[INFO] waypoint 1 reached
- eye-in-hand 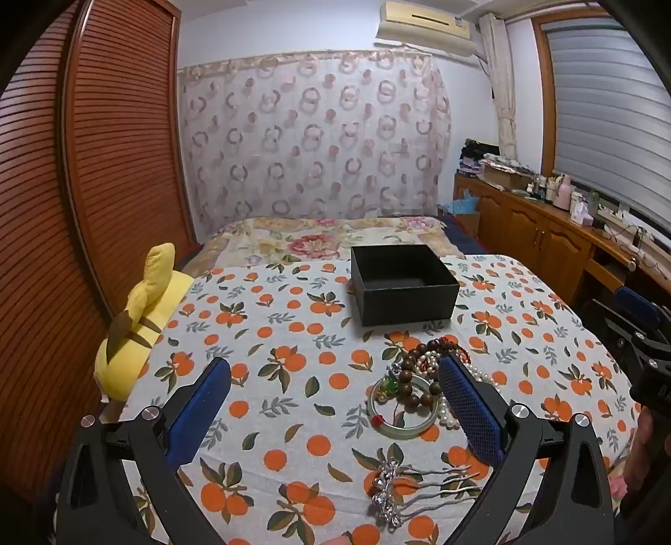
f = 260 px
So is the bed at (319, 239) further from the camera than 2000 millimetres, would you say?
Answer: No.
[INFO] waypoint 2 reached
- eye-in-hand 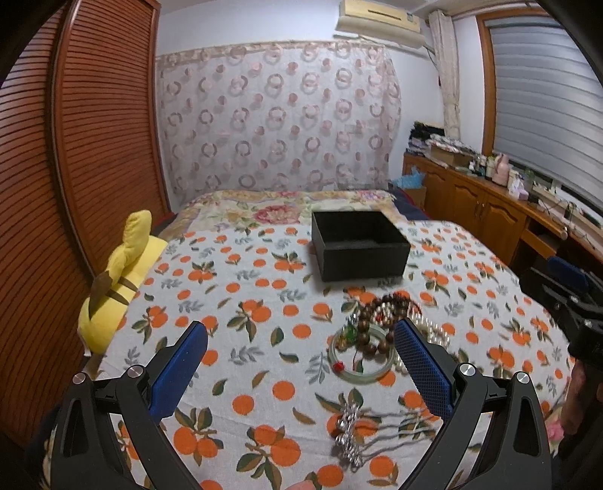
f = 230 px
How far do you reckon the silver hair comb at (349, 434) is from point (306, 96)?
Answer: 2247 millimetres.
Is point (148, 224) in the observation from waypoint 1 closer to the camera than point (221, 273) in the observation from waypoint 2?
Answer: No.
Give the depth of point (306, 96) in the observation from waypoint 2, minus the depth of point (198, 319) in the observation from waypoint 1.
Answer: 1391 millimetres.
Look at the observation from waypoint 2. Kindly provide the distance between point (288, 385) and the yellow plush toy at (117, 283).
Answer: 493 millimetres.
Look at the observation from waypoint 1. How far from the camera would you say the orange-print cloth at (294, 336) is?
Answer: 315 millimetres.
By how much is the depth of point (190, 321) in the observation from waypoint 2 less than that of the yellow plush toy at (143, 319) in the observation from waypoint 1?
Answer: 205 millimetres.
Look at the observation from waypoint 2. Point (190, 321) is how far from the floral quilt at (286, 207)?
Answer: 1107 millimetres.
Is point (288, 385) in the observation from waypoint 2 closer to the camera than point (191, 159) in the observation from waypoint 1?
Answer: Yes.
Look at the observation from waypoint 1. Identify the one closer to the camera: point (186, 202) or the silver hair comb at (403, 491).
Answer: The silver hair comb at (403, 491).
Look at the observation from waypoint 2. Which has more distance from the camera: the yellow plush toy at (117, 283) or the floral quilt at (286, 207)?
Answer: The floral quilt.
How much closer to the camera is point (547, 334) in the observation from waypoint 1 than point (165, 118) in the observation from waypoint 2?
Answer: 1333 millimetres.
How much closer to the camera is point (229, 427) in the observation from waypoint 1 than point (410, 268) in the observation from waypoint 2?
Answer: 146 millimetres.
